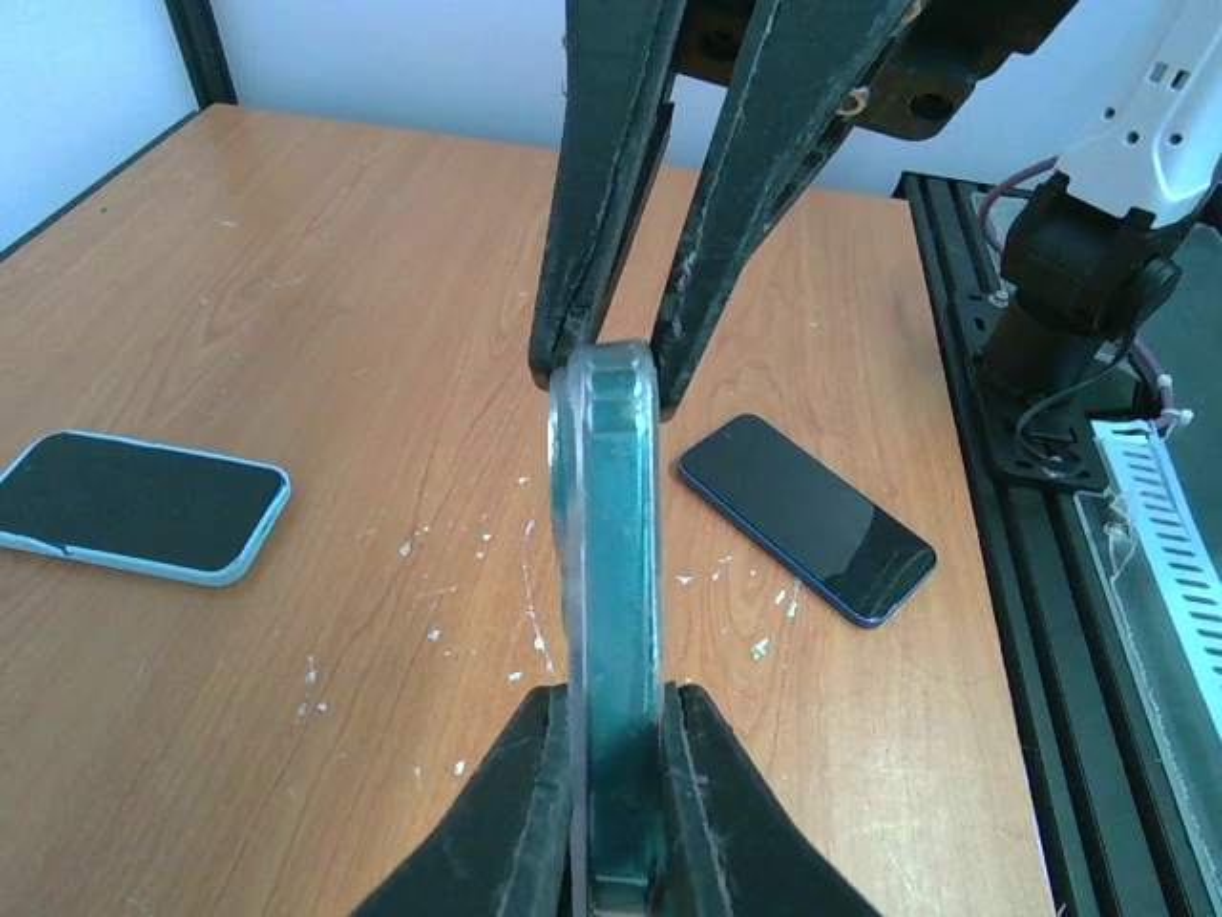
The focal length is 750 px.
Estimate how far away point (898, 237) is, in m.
0.662
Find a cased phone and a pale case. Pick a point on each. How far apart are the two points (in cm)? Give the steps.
Cased phone: at (617, 514), depth: about 8.3 cm
Pale case: at (134, 503), depth: about 39.8 cm
Offset across the image: about 25.4 cm
Depth offset = 39.8 - 8.3 = 31.5 cm
Distance = sqrt(offset across the image^2 + depth offset^2) = sqrt(25.4^2 + 31.5^2) = 40.5 cm
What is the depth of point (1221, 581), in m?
0.420
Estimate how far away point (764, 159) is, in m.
0.089
